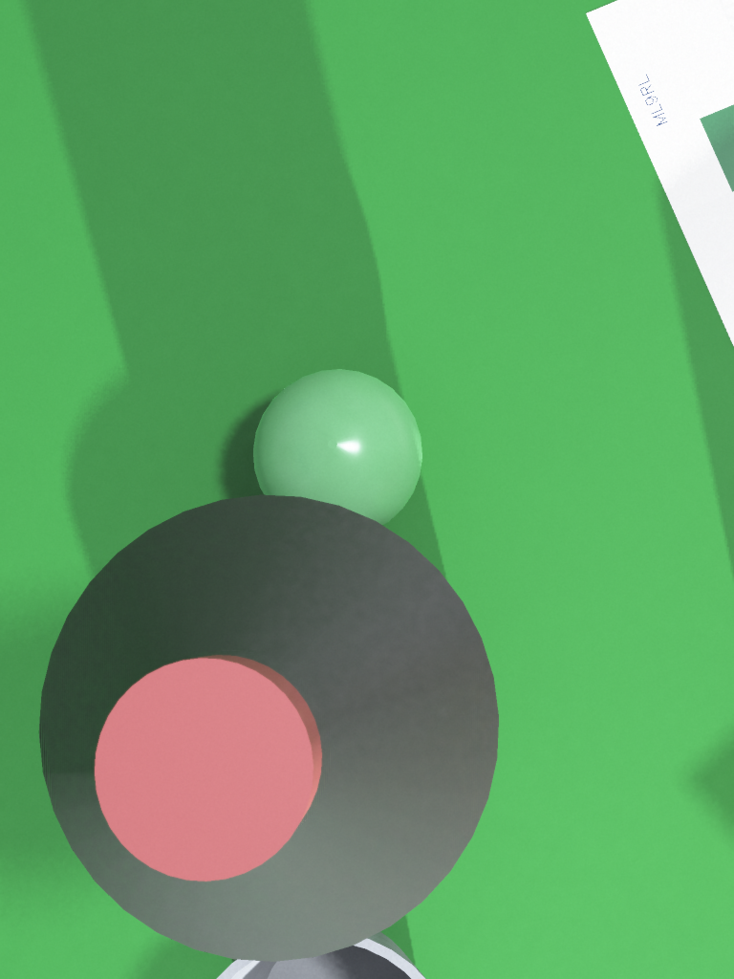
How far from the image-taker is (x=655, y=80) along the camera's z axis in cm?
51.9

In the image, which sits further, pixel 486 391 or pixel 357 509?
pixel 486 391

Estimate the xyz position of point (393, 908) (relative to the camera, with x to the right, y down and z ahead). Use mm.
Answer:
(5, 77, 265)

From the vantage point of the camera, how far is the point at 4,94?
0.529 metres

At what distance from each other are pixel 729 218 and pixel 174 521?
1.010 ft

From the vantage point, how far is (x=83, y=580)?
1.681ft

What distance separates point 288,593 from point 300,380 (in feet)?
0.789

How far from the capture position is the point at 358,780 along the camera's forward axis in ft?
0.750

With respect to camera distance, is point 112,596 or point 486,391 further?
point 486,391

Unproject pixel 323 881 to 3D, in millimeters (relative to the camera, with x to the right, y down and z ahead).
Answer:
(-7, 65, 240)

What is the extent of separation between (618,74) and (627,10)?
2.4 centimetres

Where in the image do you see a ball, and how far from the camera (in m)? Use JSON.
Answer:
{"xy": [340, 444], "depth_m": 0.455}

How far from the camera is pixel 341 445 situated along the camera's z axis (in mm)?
455

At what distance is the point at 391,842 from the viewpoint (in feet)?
0.806

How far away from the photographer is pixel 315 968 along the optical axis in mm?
493

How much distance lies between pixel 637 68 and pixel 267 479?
204mm

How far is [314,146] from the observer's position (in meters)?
0.523
